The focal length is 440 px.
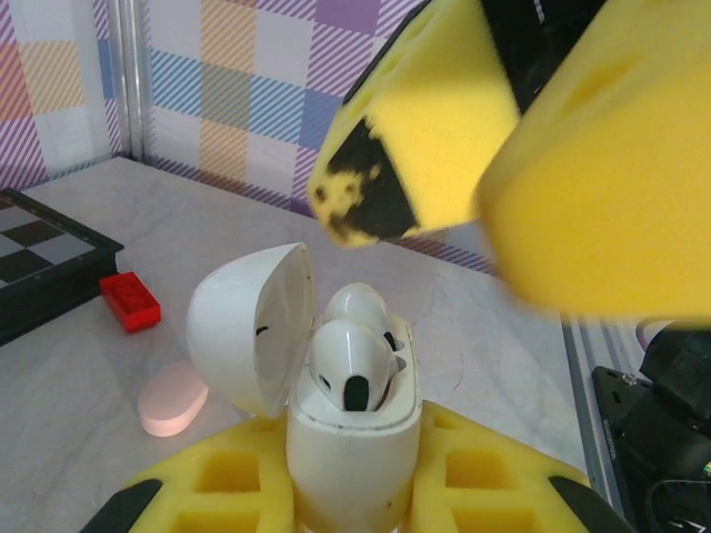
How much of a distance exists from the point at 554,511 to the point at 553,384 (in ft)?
1.446

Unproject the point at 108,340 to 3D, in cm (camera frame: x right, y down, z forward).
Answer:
(-21.4, 6.4, 38.4)

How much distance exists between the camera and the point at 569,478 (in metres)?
0.060

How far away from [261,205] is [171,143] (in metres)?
0.239

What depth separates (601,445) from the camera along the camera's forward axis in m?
0.389

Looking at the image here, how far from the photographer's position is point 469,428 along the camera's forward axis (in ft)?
0.240

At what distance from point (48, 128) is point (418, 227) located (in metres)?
0.698

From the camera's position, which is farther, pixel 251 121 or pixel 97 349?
pixel 251 121

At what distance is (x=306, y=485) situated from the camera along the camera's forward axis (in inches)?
2.36

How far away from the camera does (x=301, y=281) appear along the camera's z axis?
82mm

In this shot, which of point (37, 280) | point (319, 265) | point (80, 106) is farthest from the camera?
point (80, 106)

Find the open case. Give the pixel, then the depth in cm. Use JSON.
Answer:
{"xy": [353, 439], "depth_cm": 5.6}

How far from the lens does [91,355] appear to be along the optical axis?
36.5 centimetres

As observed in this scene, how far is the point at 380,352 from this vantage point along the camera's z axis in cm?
6.3

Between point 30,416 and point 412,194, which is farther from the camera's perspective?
point 30,416

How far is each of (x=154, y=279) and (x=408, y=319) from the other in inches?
11.02

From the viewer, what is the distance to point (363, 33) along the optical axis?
0.587m

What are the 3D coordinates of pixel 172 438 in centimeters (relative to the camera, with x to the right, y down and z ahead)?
(-12.9, 12.5, 31.7)
